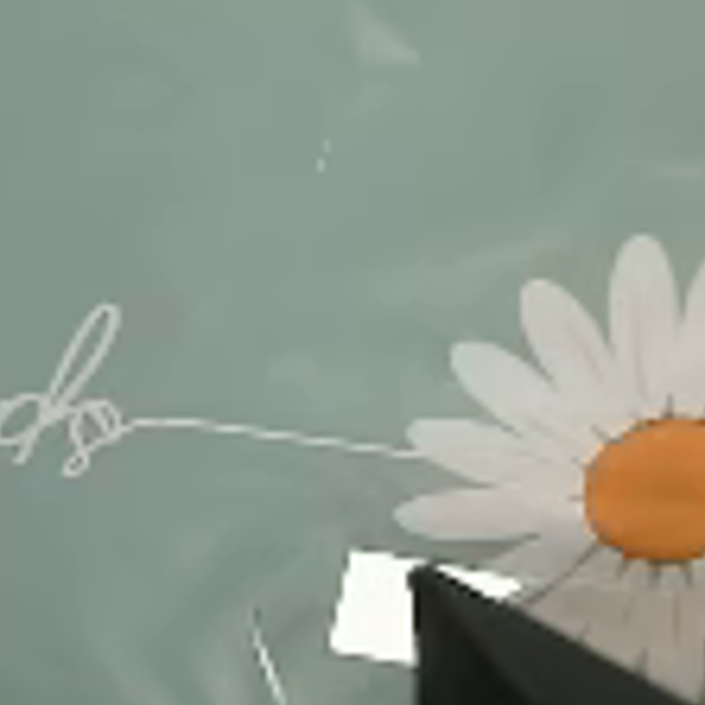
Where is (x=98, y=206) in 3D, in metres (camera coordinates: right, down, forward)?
(-0.057, -0.033, 0.325)

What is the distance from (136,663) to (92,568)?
0.102 feet

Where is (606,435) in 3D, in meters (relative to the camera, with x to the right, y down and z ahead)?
(0.059, 0.019, 0.359)

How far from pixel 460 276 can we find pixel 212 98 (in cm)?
7.0

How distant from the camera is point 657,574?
0.376 m

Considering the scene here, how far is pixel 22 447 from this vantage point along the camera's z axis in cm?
35.1

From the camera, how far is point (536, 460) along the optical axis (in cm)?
36.0

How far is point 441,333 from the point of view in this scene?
0.345 m

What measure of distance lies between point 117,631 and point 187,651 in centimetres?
1.9

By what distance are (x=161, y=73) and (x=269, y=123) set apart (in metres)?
0.026

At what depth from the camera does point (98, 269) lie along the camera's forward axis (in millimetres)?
331

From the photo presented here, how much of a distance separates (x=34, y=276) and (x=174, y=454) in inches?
2.23

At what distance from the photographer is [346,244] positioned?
0.334 metres

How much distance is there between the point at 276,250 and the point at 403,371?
0.043 metres

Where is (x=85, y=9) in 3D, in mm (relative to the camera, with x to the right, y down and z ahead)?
(-57, -74, 306)

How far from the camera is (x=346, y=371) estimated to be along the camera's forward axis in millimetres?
348

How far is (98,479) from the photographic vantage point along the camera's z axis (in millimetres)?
356

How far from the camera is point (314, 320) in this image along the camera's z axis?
34.2 cm
